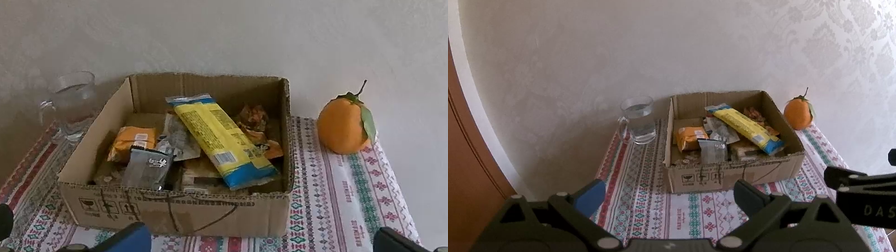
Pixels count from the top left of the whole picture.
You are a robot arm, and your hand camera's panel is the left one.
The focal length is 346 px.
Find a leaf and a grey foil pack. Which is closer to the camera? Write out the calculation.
Leaf: at (368, 124), depth ≈ 47.0 cm
Grey foil pack: at (147, 170), depth ≈ 37.5 cm
Depths: 37.5 < 47.0
Closer to the camera: grey foil pack
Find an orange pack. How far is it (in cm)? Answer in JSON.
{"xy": [134, 143], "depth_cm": 42.0}
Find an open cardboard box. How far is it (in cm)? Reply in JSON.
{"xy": [182, 212], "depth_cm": 33.4}
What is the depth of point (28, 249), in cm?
32.5
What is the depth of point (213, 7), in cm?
47.0
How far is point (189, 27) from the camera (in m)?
0.49
